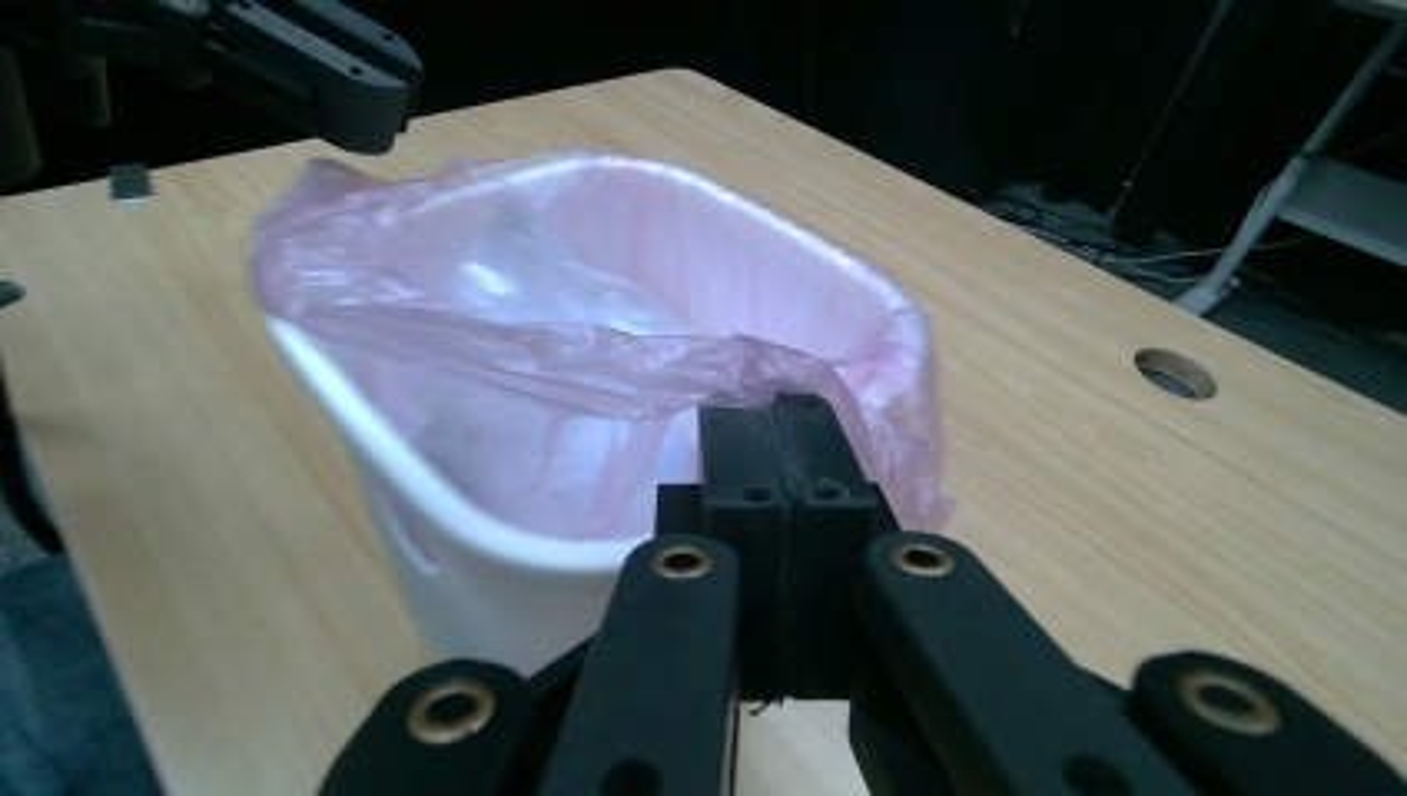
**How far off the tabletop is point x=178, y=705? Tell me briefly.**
Its height is 0 cm.

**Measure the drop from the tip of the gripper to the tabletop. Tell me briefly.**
The tips are 17 cm up.

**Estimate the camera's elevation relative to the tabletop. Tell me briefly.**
The camera is at 26 cm.

